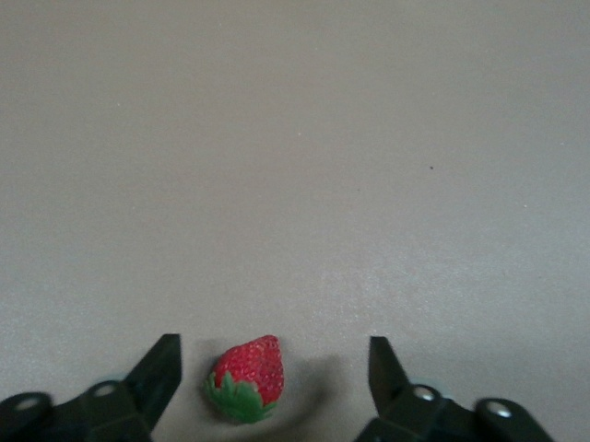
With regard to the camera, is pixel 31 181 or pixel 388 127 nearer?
pixel 31 181

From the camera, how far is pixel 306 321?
0.174 meters

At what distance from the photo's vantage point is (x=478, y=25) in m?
0.280

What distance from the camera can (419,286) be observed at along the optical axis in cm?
19.0

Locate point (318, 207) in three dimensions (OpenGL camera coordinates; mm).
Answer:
(11, 10, -198)

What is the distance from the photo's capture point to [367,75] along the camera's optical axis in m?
0.240

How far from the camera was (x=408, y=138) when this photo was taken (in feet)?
0.741

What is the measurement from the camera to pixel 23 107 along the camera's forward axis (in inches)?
7.55

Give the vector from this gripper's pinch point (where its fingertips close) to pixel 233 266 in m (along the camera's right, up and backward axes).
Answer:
(-0.022, 0.041, -0.014)

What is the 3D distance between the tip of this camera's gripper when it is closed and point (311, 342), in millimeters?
19

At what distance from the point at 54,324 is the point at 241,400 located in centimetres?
9.2

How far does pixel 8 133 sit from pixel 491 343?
0.901 ft

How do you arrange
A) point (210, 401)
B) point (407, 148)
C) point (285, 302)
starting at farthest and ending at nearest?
point (407, 148) > point (285, 302) > point (210, 401)

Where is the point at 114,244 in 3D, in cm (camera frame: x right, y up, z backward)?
(-8.9, -0.9, -17.3)

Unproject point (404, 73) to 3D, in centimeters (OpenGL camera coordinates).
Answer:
(7.4, 10.6, -24.7)

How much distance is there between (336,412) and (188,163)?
0.478ft

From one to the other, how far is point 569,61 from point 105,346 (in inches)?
14.68

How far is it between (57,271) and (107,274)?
0.072 feet

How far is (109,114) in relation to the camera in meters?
0.198

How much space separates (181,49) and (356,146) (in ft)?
0.415

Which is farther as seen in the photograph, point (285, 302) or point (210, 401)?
point (285, 302)

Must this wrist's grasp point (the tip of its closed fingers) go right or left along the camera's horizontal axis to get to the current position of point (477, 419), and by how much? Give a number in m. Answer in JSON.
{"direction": "right", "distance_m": 0.060}

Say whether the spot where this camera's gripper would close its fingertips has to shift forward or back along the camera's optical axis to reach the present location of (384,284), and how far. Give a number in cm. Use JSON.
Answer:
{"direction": "forward", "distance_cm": 2.3}

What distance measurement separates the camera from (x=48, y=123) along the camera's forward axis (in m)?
0.191

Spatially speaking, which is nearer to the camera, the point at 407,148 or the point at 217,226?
the point at 217,226

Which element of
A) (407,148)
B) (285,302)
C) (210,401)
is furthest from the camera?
(407,148)

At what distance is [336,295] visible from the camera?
18.1cm
